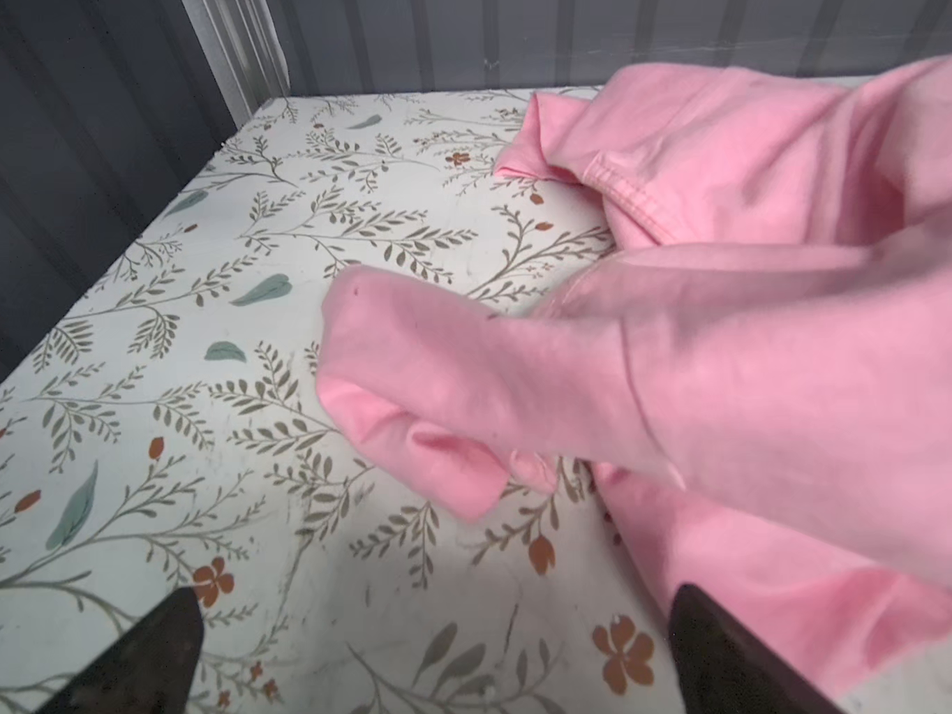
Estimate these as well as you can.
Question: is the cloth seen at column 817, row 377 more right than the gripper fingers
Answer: Yes

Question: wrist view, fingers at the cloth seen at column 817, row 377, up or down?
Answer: I'd say up.

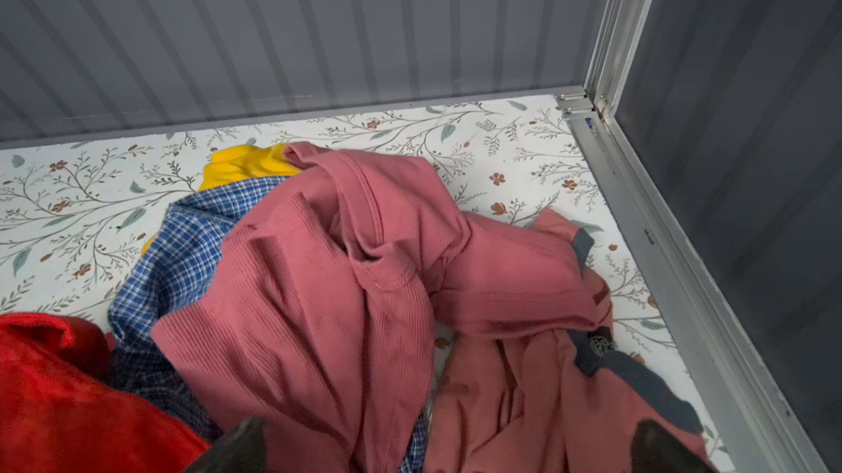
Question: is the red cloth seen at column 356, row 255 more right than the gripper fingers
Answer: No

